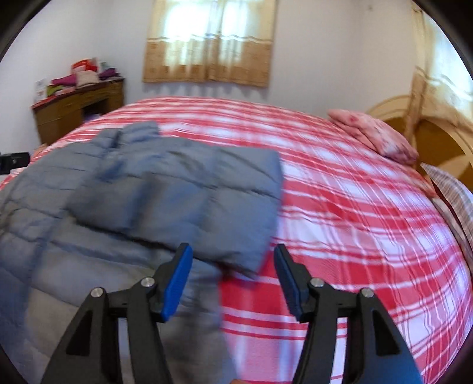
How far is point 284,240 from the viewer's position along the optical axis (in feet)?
0.681

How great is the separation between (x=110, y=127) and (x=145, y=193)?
1.843 ft

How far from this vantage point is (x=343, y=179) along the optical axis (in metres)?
0.357

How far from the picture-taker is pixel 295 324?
0.416 feet

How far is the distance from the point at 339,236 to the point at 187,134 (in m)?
0.425

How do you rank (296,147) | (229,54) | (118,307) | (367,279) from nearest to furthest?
(118,307)
(367,279)
(296,147)
(229,54)

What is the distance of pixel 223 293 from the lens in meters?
0.149

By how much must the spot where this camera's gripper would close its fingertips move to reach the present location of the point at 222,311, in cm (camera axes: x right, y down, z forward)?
(-0.9, 5.8, 0.3)

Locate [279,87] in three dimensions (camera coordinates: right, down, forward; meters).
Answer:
(0.538, -1.271, 1.673)

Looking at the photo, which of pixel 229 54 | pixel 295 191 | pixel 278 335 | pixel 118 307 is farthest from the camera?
pixel 229 54

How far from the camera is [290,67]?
1.505 m

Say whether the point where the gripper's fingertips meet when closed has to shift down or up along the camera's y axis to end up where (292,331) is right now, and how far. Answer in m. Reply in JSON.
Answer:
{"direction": "down", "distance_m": 0.078}

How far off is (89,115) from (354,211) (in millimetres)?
2342

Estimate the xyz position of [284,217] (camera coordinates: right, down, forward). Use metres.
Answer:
(0.074, 0.022, 0.241)

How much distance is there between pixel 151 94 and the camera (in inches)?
71.57

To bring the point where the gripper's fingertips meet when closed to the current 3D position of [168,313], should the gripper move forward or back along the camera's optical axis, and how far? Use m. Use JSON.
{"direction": "back", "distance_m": 0.068}

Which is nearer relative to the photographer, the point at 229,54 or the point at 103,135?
the point at 103,135

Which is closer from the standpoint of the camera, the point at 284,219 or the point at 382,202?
the point at 284,219

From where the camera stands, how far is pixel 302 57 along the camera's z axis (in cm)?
139.5

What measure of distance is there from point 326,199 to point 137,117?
2.327ft

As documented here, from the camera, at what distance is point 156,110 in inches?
27.91

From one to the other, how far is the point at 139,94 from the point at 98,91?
1.986 ft

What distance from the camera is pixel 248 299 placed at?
0.481 ft

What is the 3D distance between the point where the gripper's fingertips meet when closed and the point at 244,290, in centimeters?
5.3

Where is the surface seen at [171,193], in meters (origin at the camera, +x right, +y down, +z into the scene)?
(-0.054, -0.006, 0.160)

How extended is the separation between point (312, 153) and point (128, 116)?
0.740 m
